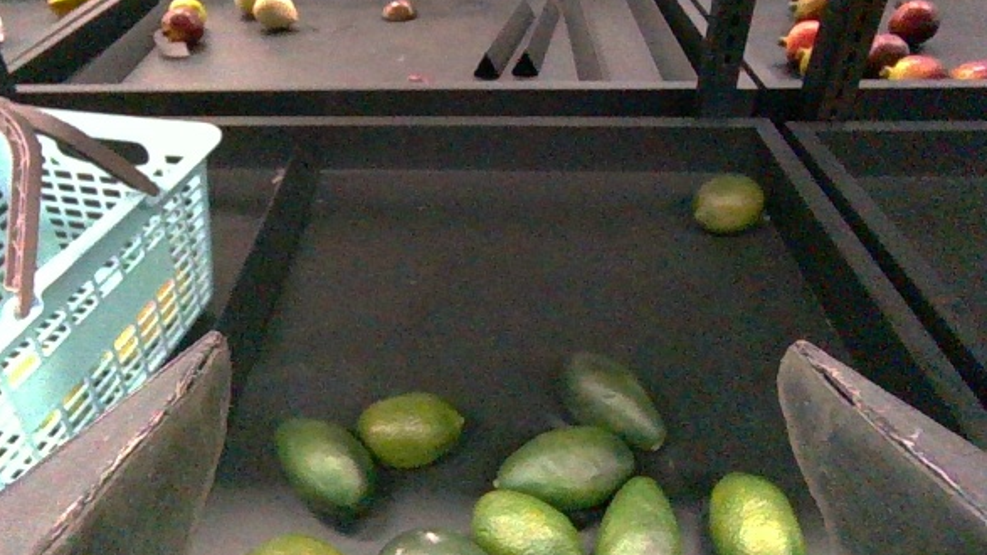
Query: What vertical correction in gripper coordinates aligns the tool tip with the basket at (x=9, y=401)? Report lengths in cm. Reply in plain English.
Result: The TCP, moving up or down in gripper coordinates to center on the basket at (x=9, y=401), needs to go 24.4 cm down.
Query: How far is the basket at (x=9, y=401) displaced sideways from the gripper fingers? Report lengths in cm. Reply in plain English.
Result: The left-right offset of the basket at (x=9, y=401) with respect to the end effector is 28.7 cm to the left.
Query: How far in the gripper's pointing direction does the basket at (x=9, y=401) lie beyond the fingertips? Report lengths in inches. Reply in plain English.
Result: The approach-axis offset between the TCP and the basket at (x=9, y=401) is 8.9 in.
